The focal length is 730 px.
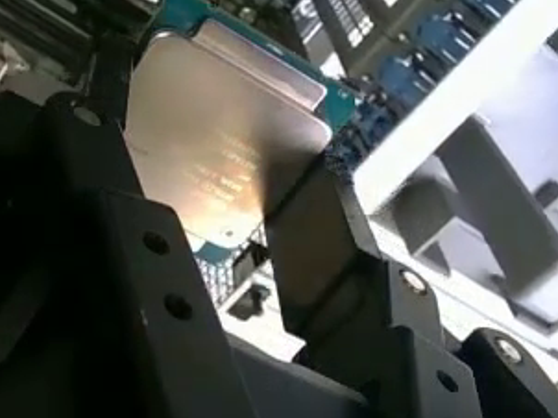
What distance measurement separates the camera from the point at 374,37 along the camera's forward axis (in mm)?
279

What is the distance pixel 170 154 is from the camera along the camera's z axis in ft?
0.475

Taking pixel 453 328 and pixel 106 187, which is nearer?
pixel 106 187

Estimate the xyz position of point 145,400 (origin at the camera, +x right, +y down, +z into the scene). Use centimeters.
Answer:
(-1.2, 1.7, 6.7)

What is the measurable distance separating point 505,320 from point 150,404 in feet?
1.719

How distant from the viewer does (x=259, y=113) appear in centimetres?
14.2

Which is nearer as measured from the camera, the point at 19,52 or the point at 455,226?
the point at 19,52

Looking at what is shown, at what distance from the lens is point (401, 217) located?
47.3cm

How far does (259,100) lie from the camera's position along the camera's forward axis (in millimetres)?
141

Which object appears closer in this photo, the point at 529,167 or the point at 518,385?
the point at 518,385

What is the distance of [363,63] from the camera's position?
0.279m

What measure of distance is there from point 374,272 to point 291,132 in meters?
0.035

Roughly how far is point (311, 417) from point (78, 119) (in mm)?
54

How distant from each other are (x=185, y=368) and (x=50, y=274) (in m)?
0.026

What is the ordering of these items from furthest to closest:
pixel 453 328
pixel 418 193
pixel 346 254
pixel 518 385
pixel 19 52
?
pixel 453 328, pixel 418 193, pixel 19 52, pixel 346 254, pixel 518 385

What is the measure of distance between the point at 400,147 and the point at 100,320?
0.611ft

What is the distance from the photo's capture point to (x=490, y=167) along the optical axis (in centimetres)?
40.7

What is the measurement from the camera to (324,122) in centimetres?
14.5

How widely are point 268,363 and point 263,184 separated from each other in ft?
0.218

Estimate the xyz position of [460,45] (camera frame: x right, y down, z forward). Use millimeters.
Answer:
(61, -56, 253)

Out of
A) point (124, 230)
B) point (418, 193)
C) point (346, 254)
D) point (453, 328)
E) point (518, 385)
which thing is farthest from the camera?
point (453, 328)

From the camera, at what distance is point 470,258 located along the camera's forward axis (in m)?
0.510

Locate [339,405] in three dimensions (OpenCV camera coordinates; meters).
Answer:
(0.007, 0.023, 0.091)
